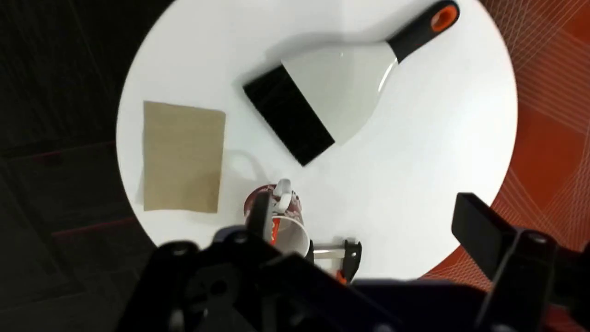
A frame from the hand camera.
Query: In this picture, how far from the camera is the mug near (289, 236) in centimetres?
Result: 52.1 cm
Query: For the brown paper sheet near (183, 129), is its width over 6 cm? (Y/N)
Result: Y
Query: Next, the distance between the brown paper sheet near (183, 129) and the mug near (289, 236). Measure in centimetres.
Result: 22.2 cm
